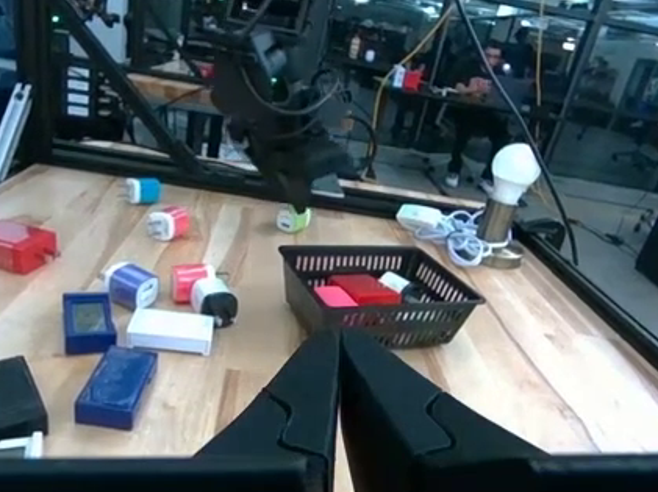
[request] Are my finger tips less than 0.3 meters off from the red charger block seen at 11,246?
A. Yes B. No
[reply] B.
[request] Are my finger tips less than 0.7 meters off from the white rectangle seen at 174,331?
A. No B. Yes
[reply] B.
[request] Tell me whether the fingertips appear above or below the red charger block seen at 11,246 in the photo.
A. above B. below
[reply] B.
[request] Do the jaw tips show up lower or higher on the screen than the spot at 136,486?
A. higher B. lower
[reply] A.
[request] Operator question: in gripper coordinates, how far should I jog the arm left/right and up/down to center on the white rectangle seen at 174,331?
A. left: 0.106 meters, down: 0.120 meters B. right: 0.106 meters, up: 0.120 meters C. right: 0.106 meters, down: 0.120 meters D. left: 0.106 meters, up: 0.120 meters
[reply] A.
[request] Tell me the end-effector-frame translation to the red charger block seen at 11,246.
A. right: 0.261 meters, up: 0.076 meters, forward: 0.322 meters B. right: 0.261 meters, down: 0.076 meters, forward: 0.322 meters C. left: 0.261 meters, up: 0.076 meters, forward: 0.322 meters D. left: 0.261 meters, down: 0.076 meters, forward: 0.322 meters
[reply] D.
